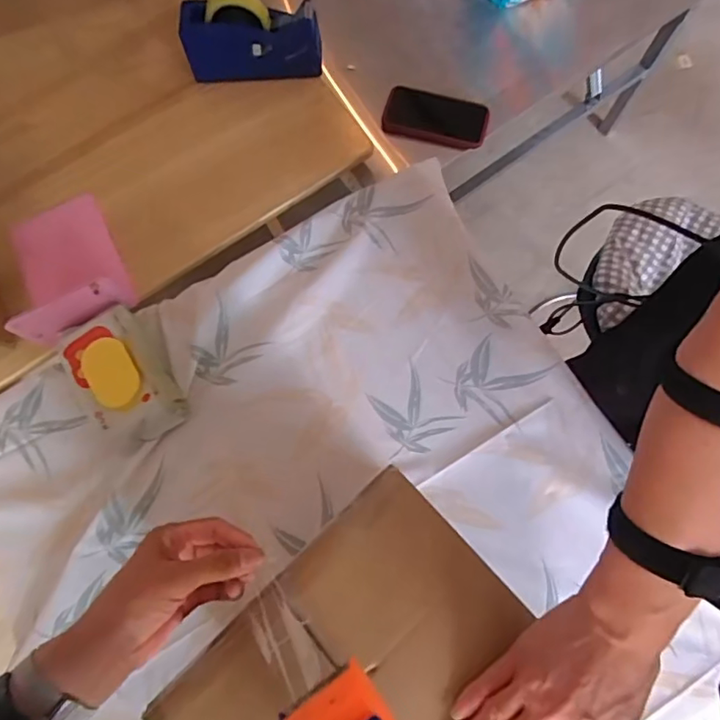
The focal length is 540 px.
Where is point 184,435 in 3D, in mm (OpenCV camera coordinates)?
(-227, 97, 711)

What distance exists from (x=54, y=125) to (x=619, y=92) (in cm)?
108.2

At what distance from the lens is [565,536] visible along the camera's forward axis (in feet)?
2.201

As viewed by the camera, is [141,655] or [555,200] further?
[555,200]

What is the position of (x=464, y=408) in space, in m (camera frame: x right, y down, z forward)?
(0.136, 0.062, 0.712)

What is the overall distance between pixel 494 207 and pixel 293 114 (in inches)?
24.26

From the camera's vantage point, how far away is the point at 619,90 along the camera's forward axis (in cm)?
112.4

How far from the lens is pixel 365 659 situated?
41.6 centimetres

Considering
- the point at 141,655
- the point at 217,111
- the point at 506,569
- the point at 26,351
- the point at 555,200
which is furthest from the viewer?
the point at 555,200

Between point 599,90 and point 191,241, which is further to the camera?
point 599,90

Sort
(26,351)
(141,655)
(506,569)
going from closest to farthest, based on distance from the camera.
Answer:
(141,655)
(506,569)
(26,351)

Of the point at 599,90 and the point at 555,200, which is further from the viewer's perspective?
the point at 555,200

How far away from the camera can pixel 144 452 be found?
2.304 ft

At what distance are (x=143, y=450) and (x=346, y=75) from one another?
2.263ft

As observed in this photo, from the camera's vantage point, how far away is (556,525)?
26.59 inches

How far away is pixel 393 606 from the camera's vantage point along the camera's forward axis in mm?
420

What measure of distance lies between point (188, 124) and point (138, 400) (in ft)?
1.409

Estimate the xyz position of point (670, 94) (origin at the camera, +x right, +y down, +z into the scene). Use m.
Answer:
(0.771, -0.660, 1.317)

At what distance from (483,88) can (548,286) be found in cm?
51.7

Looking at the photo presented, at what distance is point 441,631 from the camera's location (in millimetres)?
418

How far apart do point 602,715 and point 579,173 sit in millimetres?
1222

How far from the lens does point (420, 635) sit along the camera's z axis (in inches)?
16.45

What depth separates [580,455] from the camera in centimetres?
68.7
